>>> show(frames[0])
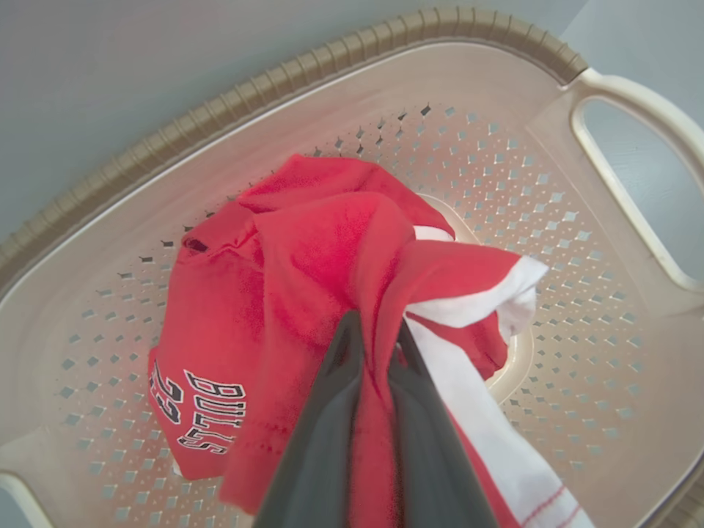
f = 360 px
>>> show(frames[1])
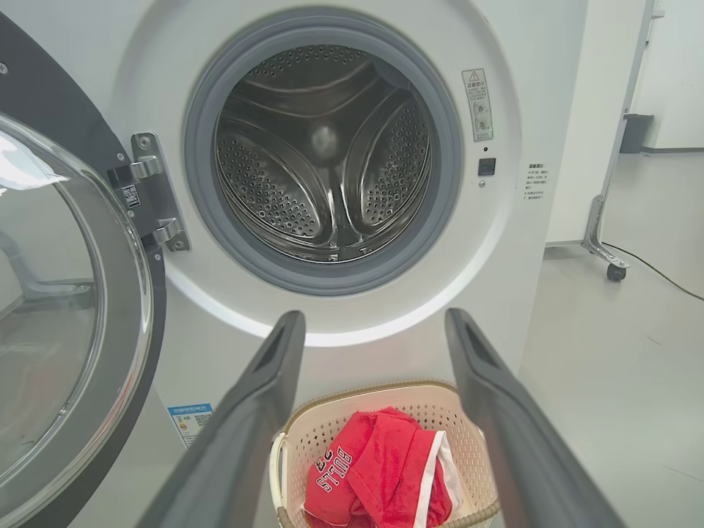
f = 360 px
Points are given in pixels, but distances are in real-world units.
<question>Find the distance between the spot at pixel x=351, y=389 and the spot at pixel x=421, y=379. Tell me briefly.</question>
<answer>About 11 cm.</answer>
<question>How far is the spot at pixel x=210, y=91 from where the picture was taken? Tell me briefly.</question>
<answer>Maybe 38 cm.</answer>
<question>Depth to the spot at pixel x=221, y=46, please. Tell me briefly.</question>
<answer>Close to 37 cm.</answer>
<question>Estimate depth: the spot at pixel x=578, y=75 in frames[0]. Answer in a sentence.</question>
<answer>It's 14 cm away.</answer>
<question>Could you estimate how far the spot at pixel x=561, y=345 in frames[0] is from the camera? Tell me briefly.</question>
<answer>22 cm, roughly.</answer>
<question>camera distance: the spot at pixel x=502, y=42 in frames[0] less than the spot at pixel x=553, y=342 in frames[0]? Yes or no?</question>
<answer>yes</answer>
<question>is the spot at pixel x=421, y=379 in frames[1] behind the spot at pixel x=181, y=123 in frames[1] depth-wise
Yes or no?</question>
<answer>yes</answer>
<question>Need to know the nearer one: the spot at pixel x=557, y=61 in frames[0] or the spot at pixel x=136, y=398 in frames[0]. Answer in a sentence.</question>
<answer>The spot at pixel x=557, y=61 in frames[0] is in front.</answer>
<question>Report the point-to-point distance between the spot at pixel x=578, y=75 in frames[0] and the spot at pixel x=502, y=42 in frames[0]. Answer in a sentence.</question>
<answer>I'd say 3 cm.</answer>
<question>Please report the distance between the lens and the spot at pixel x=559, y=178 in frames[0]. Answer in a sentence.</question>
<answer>It's about 17 cm away.</answer>
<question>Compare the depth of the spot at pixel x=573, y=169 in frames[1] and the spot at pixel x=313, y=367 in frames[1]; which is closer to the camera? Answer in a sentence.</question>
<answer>The spot at pixel x=313, y=367 in frames[1] is in front.</answer>
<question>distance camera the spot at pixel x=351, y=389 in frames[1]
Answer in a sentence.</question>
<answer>That's 55 cm.</answer>
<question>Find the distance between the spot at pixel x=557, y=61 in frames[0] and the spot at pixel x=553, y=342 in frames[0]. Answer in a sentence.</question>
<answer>They're about 16 cm apart.</answer>
